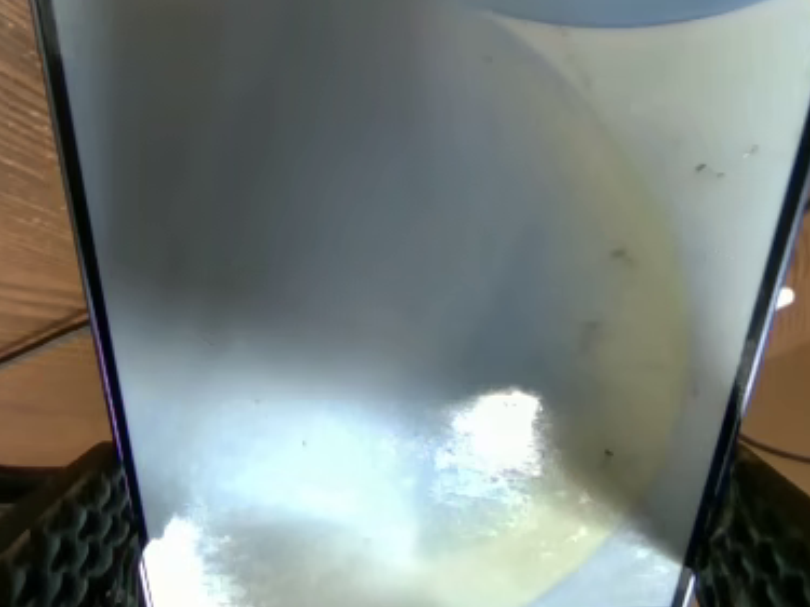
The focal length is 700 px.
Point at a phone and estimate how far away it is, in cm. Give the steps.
Location: (443, 70)
Edge pixels: (76, 235), (791, 235)
Apparent size = 791 − 76 = 715 px
Physical size ≈ 7.2 cm
Distance from the camera = focal length × physical size ÷ apparent size = 700 × 7.2 ÷ 715 = 7.0 cm
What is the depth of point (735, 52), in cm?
6.2
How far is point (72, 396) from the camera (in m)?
0.35
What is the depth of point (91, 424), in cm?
39.3
